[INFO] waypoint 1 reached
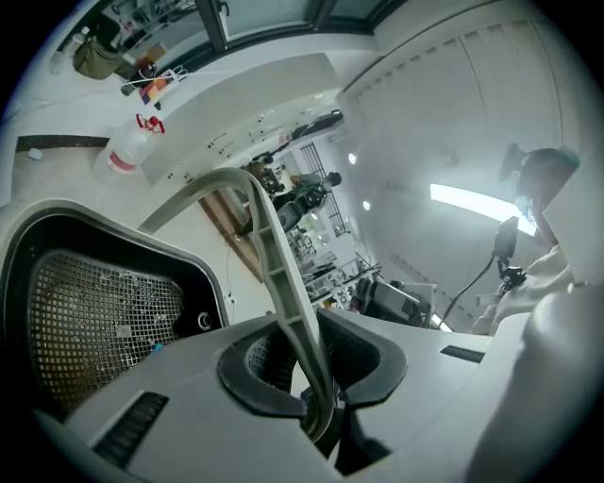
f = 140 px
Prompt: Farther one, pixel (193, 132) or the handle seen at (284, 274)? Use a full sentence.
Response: For pixel (193, 132) versus the handle seen at (284, 274), the deeper object is pixel (193, 132).

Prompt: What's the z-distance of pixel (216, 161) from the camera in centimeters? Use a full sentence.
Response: The depth of pixel (216, 161) is 133.2cm.

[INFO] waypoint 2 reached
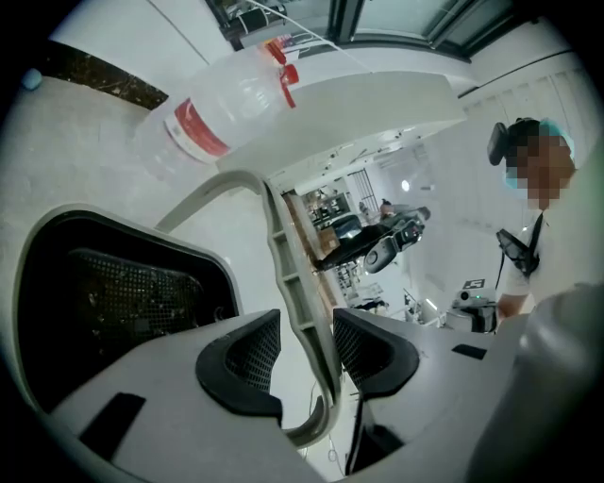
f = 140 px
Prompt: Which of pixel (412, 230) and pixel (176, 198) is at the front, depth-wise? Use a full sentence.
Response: Of the two, pixel (412, 230) and pixel (176, 198), the one nearest the camera is pixel (176, 198).

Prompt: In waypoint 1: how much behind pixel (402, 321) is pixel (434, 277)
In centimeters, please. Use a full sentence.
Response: The extra depth of pixel (434, 277) over pixel (402, 321) is 200.8cm.

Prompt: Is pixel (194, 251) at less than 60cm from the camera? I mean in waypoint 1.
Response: Nope

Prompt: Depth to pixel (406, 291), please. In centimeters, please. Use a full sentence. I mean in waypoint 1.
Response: The distance between the lens and pixel (406, 291) is 21.7cm.

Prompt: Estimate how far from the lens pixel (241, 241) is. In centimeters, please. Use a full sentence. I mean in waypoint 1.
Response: The z-distance from the camera to pixel (241, 241) is 194.9cm.

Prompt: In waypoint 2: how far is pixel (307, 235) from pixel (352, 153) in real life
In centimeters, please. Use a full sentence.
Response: The estimated distance from pixel (307, 235) to pixel (352, 153) is 104.4cm.

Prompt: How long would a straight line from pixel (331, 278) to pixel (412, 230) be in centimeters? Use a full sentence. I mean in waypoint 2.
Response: The estimated distance from pixel (412, 230) to pixel (331, 278) is 125.3cm.

